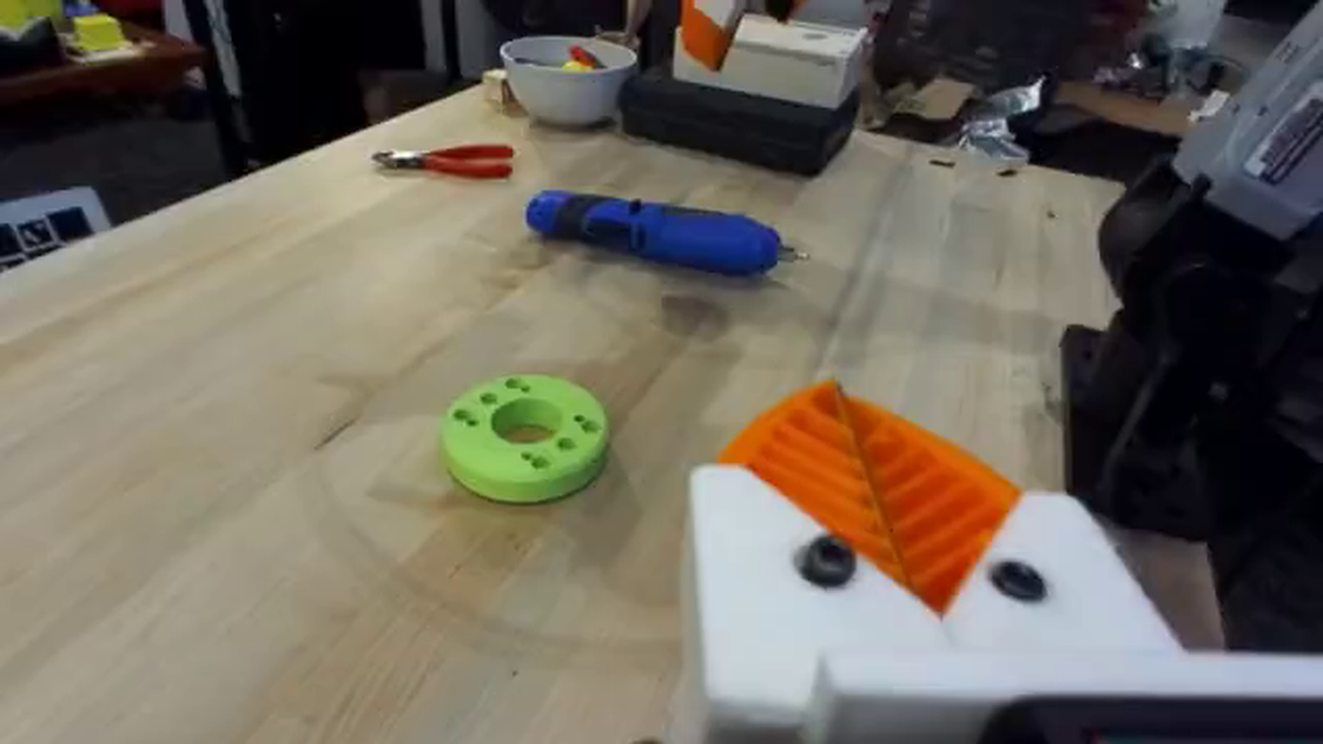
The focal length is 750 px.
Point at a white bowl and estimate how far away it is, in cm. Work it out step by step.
Pixel: (569, 77)
Opposite edges: (507, 76), (623, 85)
Size in the image = sqrt((623 - 507)^2 + (85 - 76)^2) = 116 px
True size: about 12.2 cm
Distance from the camera = focal length * true size / size in the image = 750 * 12.2 / 116 = 78.9 cm
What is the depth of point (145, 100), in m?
3.277
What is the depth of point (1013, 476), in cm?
42.2
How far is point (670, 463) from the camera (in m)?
0.412
